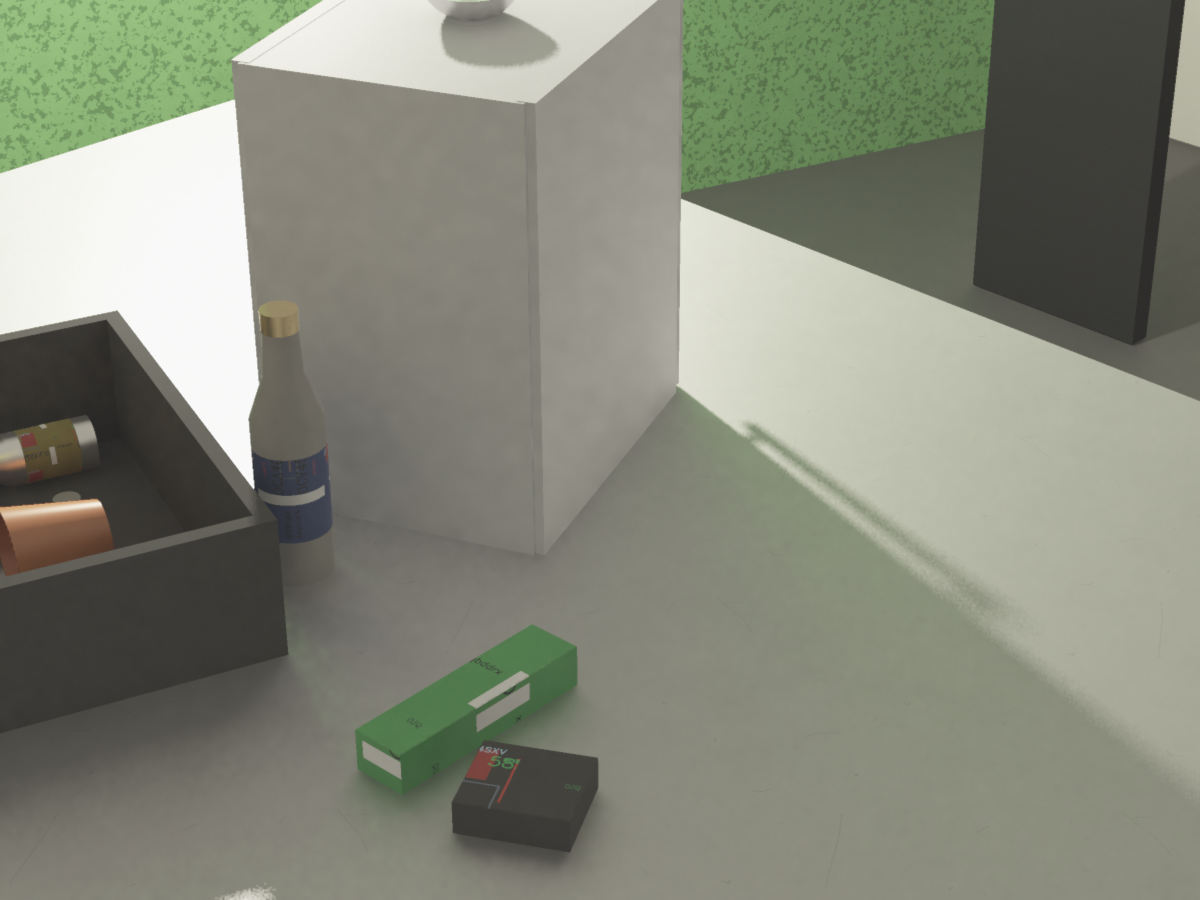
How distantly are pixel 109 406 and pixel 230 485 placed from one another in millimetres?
333

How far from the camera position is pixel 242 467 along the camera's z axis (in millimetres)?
2093

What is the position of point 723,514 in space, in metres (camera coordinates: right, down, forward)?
(0.103, 0.054, 2.019)

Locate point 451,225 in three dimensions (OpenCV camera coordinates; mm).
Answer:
(-114, -172, 1847)

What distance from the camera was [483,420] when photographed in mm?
1920

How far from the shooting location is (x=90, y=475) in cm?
207.6

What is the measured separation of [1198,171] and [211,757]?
3.50m

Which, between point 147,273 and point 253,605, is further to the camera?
point 147,273

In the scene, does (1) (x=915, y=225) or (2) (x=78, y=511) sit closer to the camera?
(2) (x=78, y=511)

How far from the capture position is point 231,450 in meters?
2.12

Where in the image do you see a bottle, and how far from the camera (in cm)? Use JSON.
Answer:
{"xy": [292, 450], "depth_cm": 186.5}

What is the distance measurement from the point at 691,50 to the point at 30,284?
2.37m

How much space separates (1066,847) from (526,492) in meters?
0.54

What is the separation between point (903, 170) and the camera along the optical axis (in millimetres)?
4817

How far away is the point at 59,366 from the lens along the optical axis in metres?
2.08

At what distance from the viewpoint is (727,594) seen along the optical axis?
1910 millimetres

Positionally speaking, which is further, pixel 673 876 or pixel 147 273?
pixel 147 273

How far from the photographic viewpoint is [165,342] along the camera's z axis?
2306mm
